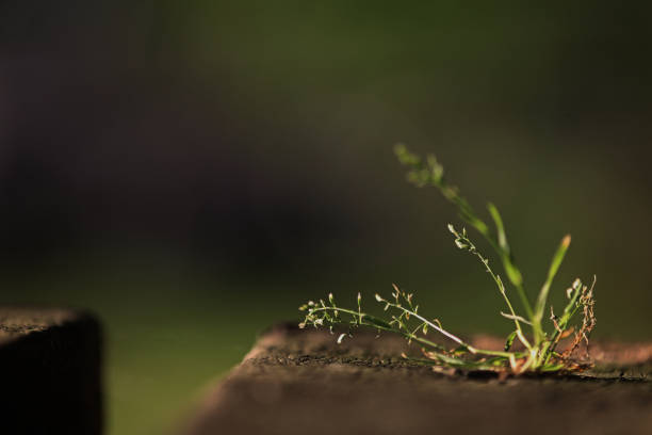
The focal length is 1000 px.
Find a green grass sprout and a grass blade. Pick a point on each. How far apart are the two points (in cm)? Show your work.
Green grass sprout: pixel (459, 349), depth ≈ 34.4 cm
Grass blade: pixel (551, 276), depth ≈ 32.0 cm
Difference across the image ≈ 3.7 cm
Depth difference = 34.4 - 32.0 = 2.4 cm
Straight-line distance = √(difference across the image² + depth difference²) = √(3.7² + 2.4²) = 4.4 cm
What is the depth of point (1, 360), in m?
0.322
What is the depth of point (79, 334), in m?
0.391
